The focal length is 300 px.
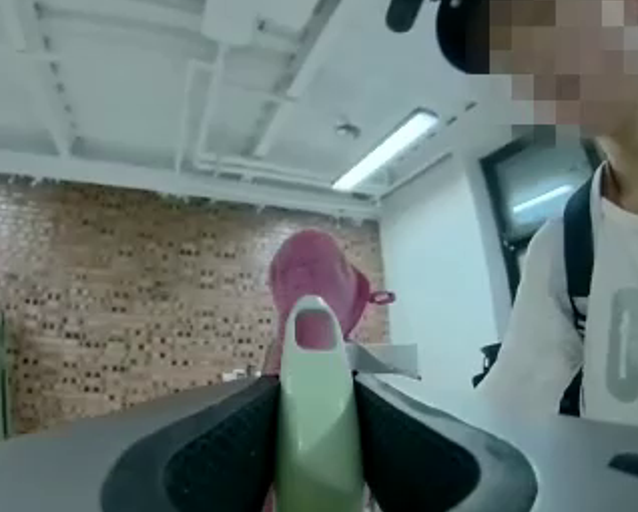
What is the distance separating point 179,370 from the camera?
7.786ft

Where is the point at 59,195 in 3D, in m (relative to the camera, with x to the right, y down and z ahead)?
(-2.328, -0.489, 2.166)

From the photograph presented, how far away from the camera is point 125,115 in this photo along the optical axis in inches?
83.04

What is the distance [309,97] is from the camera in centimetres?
213.8

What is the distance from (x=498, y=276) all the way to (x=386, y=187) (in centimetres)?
153.8

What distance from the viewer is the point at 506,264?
7.997 feet

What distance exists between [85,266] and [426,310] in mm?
3168

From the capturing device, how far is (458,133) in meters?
2.508

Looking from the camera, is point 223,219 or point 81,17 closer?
point 81,17

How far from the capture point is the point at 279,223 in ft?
10.243

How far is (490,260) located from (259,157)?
220.4 cm

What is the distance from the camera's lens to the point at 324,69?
187.8 cm

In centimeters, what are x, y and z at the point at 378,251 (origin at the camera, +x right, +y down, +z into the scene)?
(71.2, -4.3, 361.3)

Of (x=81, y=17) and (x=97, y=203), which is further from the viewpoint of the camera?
(x=97, y=203)

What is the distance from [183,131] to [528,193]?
9.562ft

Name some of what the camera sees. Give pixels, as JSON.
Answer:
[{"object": "cloth", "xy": [315, 274]}]

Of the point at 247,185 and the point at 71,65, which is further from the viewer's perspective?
the point at 247,185

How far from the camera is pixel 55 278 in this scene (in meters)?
2.041
